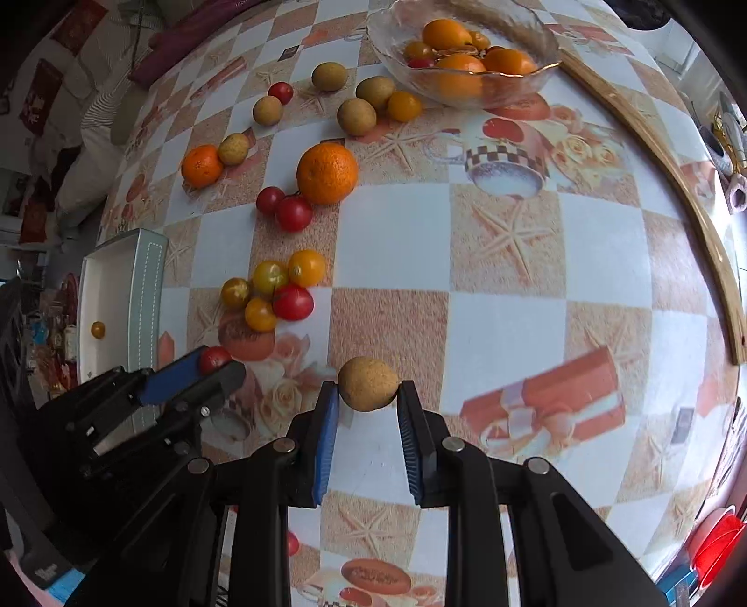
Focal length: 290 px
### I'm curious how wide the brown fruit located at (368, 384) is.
around 2.5 cm

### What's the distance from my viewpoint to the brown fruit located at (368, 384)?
around 11.1 cm

